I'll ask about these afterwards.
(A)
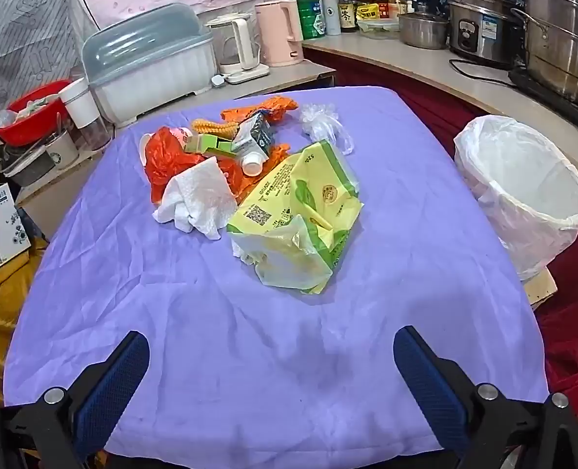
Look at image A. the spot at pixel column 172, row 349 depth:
26.5 centimeters.
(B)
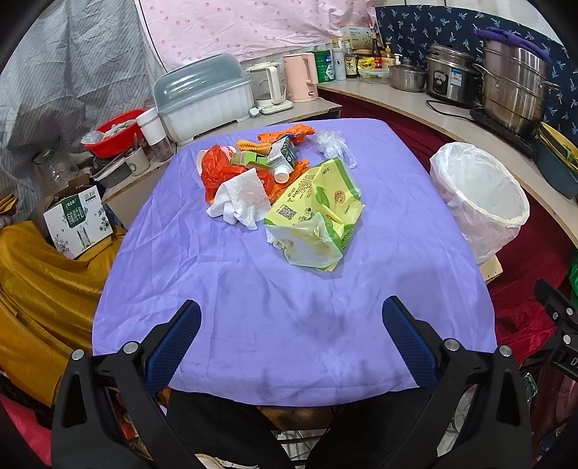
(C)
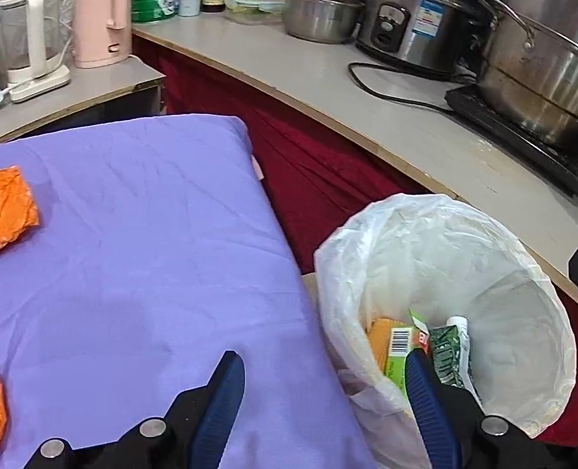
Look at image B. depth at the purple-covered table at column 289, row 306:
26.7 centimeters.
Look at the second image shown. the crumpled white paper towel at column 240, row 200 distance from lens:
33.4 centimeters.
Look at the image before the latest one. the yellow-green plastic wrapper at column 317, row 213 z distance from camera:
25.5 centimeters.
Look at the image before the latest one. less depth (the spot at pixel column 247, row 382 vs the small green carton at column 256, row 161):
The spot at pixel column 247, row 382.
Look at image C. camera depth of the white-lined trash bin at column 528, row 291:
33.2 centimeters.
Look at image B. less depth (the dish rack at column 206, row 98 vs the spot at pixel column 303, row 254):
The spot at pixel column 303, row 254.
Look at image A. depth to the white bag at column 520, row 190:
47.4 centimeters.
